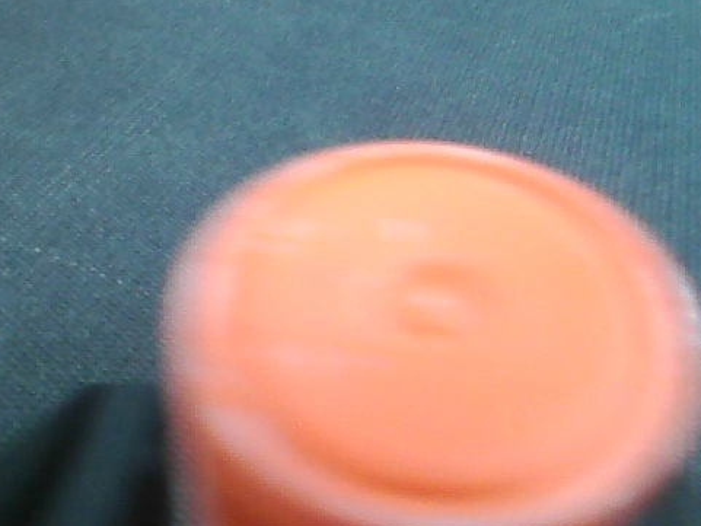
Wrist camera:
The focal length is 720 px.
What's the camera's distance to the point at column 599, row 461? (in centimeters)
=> 6.5
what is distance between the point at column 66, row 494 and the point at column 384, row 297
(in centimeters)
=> 3.8
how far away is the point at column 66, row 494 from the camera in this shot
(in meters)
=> 0.075
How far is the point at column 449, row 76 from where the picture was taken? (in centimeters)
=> 21.5
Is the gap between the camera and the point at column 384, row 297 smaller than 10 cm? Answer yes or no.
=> Yes
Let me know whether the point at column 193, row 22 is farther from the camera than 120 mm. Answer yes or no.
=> Yes
